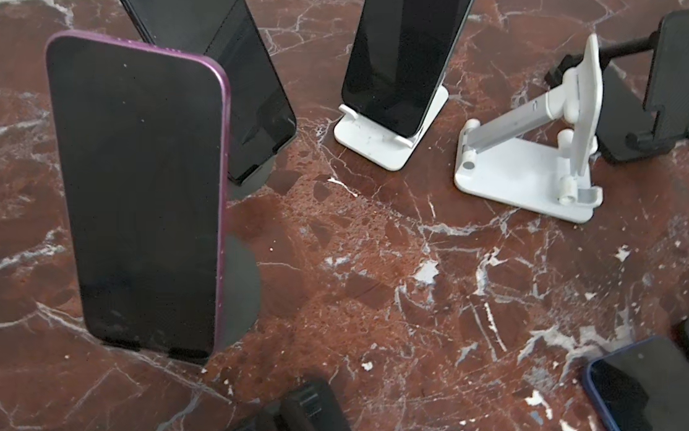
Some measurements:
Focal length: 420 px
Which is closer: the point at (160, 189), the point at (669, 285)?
point at (160, 189)

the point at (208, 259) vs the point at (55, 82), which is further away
point at (208, 259)

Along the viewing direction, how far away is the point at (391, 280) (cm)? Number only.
29.6

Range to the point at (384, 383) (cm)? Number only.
25.9

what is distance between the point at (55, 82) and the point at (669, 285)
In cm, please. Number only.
40.2

